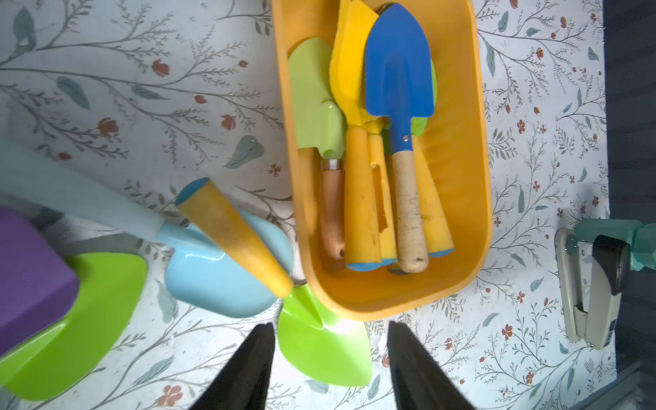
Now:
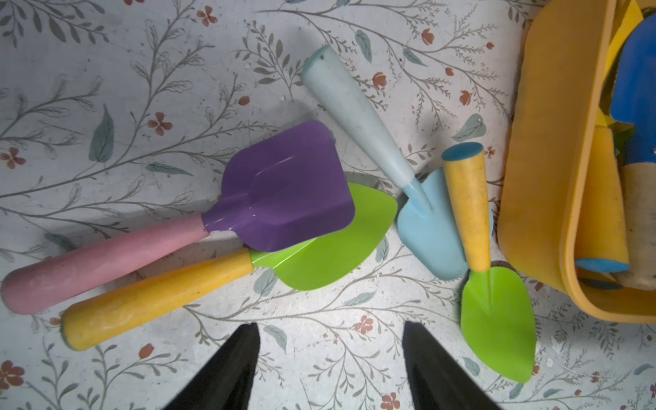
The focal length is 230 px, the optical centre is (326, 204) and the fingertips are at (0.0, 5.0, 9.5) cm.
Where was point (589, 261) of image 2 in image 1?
[354, 265]
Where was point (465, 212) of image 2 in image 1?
[229, 248]
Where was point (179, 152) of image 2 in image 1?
out of view
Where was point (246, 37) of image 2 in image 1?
out of view
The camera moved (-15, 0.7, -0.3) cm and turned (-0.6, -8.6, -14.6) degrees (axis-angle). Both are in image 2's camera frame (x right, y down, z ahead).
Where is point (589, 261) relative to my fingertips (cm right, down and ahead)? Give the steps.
In image 1: (354, 265)
Lens distortion: small
With the camera's turn undone = (354, 265) rotated by (0.6, 8.6, 14.6) degrees = (373, 274)
Shift in x = 373 − 589 = -216 px
Pixels from centre = 373 − 326 = 47 px
Depth = (focal length × move right − pixels from centre × move ahead) / shift = (230 × (-15) − 47 × (-0.3)) / (-216) = (-3450 − (-14.1)) / (-216) = -3435.9 / (-216) = 15.9 cm
Right of the camera ≈ 18.3 cm
Down from the camera ≈ 3.7 cm
From the fingertips = (right, down, depth) − fingertips = (18.3, 3.7, 15.9) − (0.0, 5.0, 9.5) = (18.3, -1.3, 6.4) cm
Between the fingers? no
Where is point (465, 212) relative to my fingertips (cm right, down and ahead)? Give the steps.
In image 1: (229, 248)
Lens distortion: small
With the camera's turn undone = (229, 248) rotated by (0.6, 8.6, 14.6) degrees = (260, 223)
Shift in x = 260 − 465 = -205 px
Pixels from centre = 260 − 326 = -66 px
Depth = (focal length × move right − pixels from centre × move ahead) / shift = (230 × (-15) − (-66) × (-0.3)) / (-205) = (-3450 − 19.8) / (-205) = -3469.8 / (-205) = 16.9 cm
Right of the camera = (x − centre x) × depth / focal length = (465 − 326) × 16.9 / 230 = 10.2 cm
Down from the camera = (y − centre y) × depth / focal length = (212 − 204) × 16.9 / 230 = 0.6 cm
From the fingertips = (right, down, depth) − fingertips = (10.2, 0.6, 16.9) − (0.0, 5.0, 9.5) = (10.2, -4.4, 7.4) cm
Between the fingers? no
